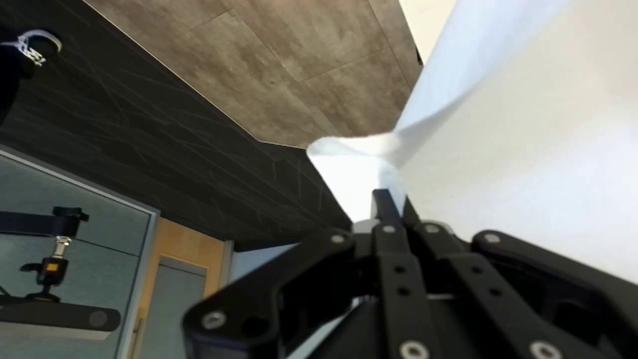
Along the viewing direction, how far away is the spot at pixel (9,54)?
5.3ft
What's farther from the viewpoint: the spot at pixel (527,333) or the spot at pixel (166,70)?
the spot at pixel (166,70)
From where this photo was taken, how far away is the spot at pixel (169,143)?
7.7ft
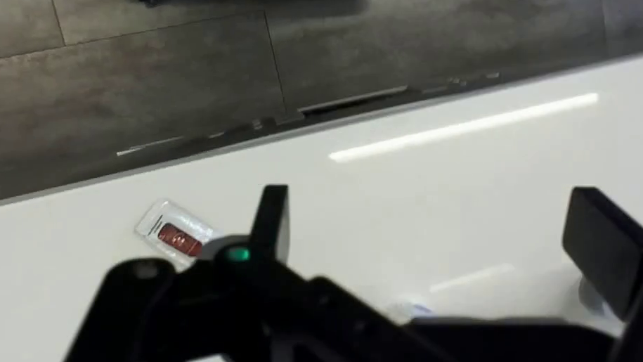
Along the viewing direction, how far away is the spot at pixel (535,20)?
4.7ft
What's farther from the viewpoint: the spot at pixel (51,113) or the spot at pixel (195,157)?
the spot at pixel (51,113)
From where this photo was taken, how far away is the spot at pixel (585,128)?
1.6ft
